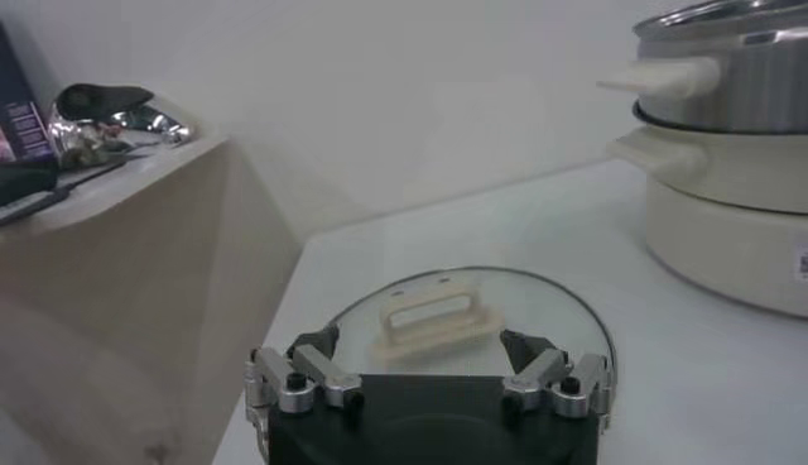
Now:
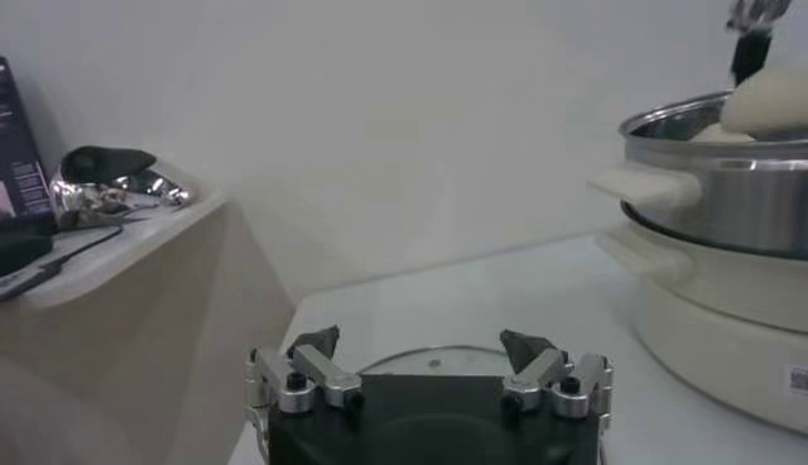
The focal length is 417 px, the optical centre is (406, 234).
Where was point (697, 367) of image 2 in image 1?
[706, 266]
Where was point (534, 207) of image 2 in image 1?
[540, 137]
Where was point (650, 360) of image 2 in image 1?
[658, 269]
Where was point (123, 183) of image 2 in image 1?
[121, 120]
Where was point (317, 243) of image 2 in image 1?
[321, 180]
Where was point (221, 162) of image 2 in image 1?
[220, 98]
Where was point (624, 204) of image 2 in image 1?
[636, 108]
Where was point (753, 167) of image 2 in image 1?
[776, 39]
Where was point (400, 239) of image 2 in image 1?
[405, 174]
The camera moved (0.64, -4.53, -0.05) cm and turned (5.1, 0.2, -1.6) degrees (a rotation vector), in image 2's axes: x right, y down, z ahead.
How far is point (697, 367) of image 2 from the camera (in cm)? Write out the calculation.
Match in image 1: (706, 266)
Lens distortion: small
Corrected for the turn = (706, 266) rotated by (-5.1, -0.2, 1.6) degrees = (706, 312)
Disparity in y = 312 - 367 = -55 px
Pixels from centre = 312 - 234 = 78 px
Depth = (focal length × move down - pixels from centre × move ahead) / disparity = (417 × (-4.53) - 78 × (-0.05)) / (-55) = (-1889.01 - (-3.9)) / (-55) = -1885.11 / (-55) = 34.3 cm
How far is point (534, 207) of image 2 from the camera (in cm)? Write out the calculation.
Match in image 1: (540, 137)
Lens distortion: small
Corrected for the turn = (540, 137) rotated by (-5.1, -0.2, 1.6) degrees = (538, 179)
Disparity in y = 179 - 207 = -28 px
Pixels from centre = 179 - 234 = -55 px
Depth = (focal length × move down - pixels from centre × move ahead) / disparity = (417 × (-4.53) - (-55) × (-0.05)) / (-28) = (-1889.01 - 2.75) / (-28) = -1891.76 / (-28) = 67.6 cm
